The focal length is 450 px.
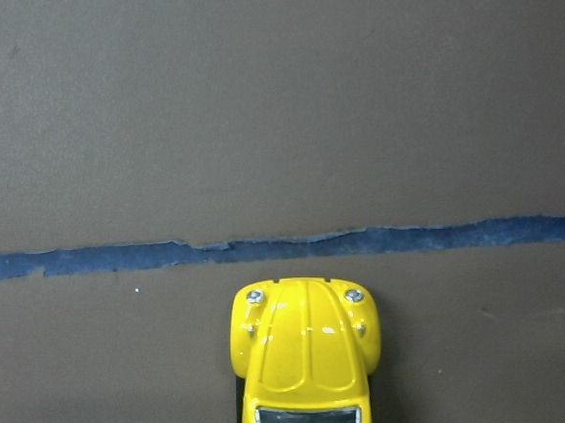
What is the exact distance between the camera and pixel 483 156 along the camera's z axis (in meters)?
0.158

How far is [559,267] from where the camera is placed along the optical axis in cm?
15.6

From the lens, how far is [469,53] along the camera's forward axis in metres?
0.159

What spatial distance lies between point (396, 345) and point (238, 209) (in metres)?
0.073

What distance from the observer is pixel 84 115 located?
163mm

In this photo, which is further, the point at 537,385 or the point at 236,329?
the point at 537,385

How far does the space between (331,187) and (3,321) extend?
12.9 cm

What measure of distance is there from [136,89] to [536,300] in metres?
0.160

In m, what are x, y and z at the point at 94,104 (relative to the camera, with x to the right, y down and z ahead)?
(-0.068, -0.039, 0.163)

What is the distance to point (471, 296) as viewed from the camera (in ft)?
0.515

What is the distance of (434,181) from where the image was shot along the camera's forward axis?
6.24 inches

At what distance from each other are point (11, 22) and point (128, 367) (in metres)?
0.134

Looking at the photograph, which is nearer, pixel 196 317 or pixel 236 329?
pixel 236 329

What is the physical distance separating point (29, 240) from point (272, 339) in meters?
0.100

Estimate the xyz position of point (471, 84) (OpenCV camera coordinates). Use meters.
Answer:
(0.066, -0.044, 0.159)

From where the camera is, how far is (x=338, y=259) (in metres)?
0.159

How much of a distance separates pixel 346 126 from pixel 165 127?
65mm

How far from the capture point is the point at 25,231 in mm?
163

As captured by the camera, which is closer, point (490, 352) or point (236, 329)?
point (236, 329)

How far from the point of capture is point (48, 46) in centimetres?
16.4

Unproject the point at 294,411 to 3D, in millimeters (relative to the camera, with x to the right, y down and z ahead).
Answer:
(3, 52, 115)
